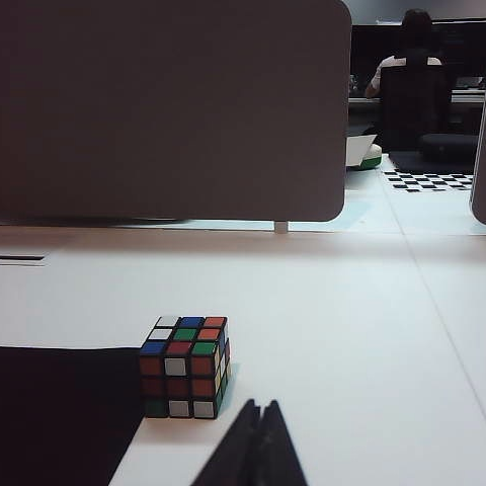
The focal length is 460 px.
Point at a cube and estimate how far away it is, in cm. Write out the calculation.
Position in the image: (183, 358)
Edge pixels: (184, 316), (184, 417)
Size in the image = 417 - 316 = 101 px
Physical size ~ 7.8 cm
Depth = focal length * physical size / size in the image = 460 * 7.8 / 101 = 35.5 cm
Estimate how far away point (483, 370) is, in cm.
41.8
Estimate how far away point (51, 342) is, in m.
0.452
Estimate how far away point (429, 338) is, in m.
0.466
